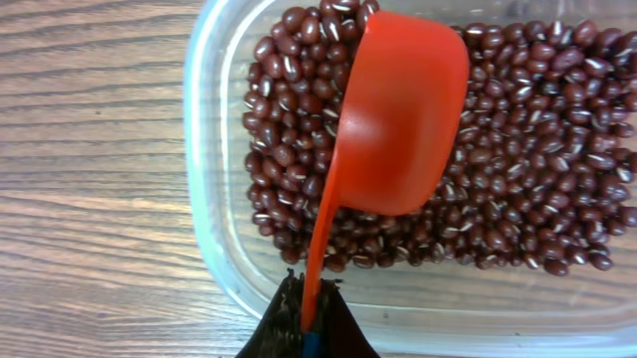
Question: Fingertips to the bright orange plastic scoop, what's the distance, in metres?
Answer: 0.064

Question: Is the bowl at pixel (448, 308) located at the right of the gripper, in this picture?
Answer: yes

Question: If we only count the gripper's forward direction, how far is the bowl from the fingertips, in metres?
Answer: 0.059

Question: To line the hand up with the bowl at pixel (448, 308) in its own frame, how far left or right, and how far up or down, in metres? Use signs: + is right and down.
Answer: [0.072, 0.067]

